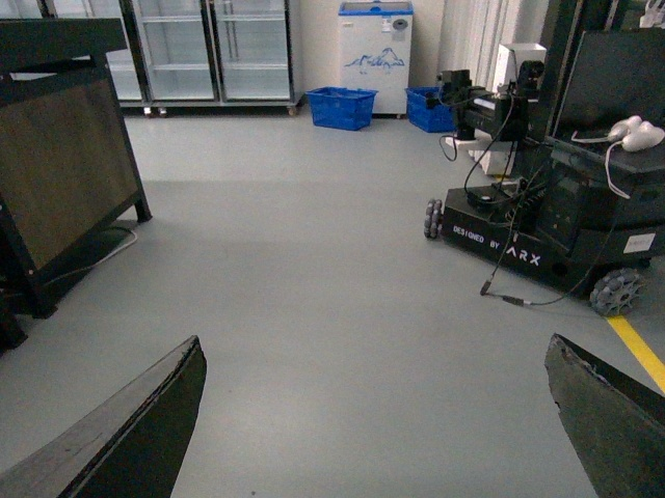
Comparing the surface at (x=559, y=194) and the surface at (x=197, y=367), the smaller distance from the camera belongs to the surface at (x=197, y=367).
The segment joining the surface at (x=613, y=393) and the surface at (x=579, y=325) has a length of 1247 mm.
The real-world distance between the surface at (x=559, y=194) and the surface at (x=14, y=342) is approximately 1535 mm.
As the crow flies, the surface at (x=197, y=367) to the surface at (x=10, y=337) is 1323 mm.
